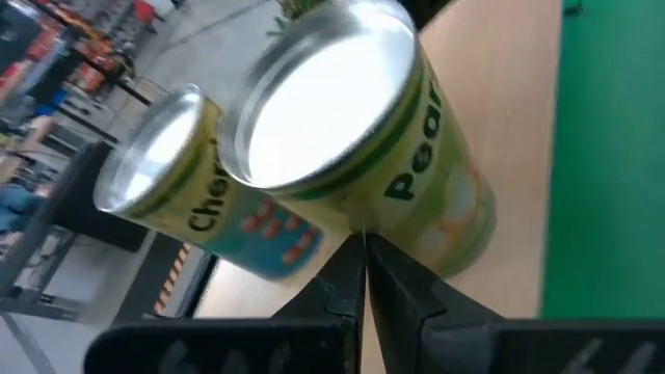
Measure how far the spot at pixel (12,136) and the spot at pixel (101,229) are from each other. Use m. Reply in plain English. They're about 0.831 m apart.
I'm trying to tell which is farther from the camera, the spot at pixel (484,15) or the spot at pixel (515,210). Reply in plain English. I'd go with the spot at pixel (484,15).
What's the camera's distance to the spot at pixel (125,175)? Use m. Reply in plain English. I'd say 0.145 m.
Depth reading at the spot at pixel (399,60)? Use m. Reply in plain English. Close to 0.096 m.
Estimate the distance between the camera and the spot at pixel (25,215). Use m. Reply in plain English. Depth: 2.674 m.
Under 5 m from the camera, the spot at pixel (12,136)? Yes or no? yes
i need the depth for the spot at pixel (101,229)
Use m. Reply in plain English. The camera is 2.105 m from the spot at pixel (101,229).
